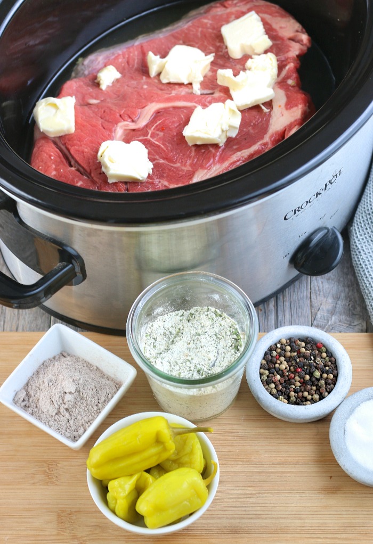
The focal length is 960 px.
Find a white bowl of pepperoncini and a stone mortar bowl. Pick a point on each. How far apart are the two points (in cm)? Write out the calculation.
White bowl of pepperoncini: pixel (153, 472), depth: about 63.7 cm
Stone mortar bowl: pixel (298, 410), depth: about 66.4 cm
Gap across the image: about 10.6 cm
Depth gap = 66.4 - 63.7 = 2.7 cm
Distance = sqrt(gap across the image^2 + depth gap^2) = sqrt(10.6^2 + 2.7^2) = 10.9 cm
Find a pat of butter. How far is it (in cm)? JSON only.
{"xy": [180, 66], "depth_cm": 75.0}
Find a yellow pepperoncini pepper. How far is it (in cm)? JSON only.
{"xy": [134, 448], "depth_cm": 62.0}
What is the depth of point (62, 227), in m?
0.631
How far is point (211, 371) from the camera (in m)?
0.641
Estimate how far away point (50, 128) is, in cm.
70.8
